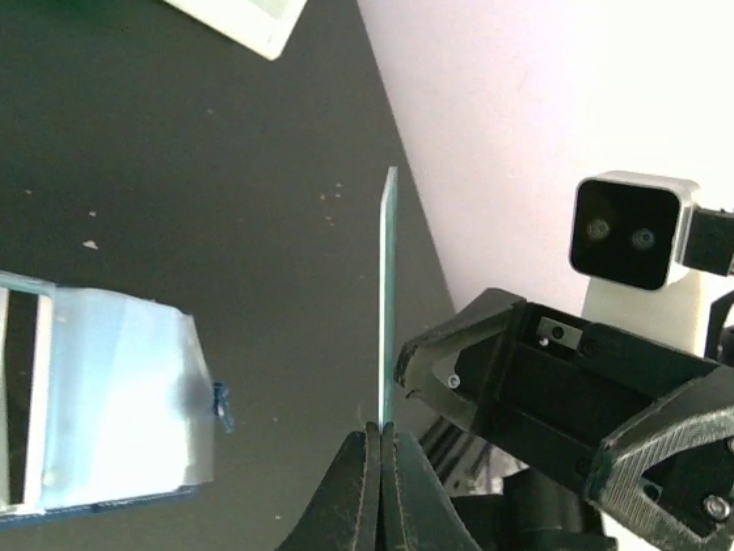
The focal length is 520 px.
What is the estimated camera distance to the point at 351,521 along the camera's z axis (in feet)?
0.20

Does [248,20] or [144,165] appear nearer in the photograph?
[144,165]

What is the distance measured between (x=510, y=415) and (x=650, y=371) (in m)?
0.06

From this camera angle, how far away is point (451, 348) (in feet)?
0.63

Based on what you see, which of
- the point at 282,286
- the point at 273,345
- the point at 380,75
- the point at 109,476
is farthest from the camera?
the point at 380,75

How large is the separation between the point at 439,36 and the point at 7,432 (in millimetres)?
716

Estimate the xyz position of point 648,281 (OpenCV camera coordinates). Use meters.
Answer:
(0.109, 0.002, 0.197)

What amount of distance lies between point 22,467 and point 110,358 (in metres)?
0.06

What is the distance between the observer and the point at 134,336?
25.8cm

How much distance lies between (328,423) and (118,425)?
183mm

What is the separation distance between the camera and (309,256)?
437 mm

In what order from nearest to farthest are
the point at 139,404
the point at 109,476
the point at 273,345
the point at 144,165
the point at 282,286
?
1. the point at 109,476
2. the point at 139,404
3. the point at 144,165
4. the point at 273,345
5. the point at 282,286

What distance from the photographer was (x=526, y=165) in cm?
70.6

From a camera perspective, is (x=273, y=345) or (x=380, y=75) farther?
(x=380, y=75)

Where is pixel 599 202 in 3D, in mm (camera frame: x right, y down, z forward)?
(93, -29, 204)

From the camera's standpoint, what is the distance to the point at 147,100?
328 mm

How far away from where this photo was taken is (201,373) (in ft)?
0.94

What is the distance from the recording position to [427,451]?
52.6cm

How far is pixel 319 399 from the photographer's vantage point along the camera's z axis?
0.39 m

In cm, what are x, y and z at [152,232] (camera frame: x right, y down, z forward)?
(-12.5, -2.5, 30.3)

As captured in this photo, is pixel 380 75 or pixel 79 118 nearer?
pixel 79 118

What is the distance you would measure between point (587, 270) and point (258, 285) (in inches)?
9.16

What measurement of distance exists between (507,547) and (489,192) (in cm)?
47.3
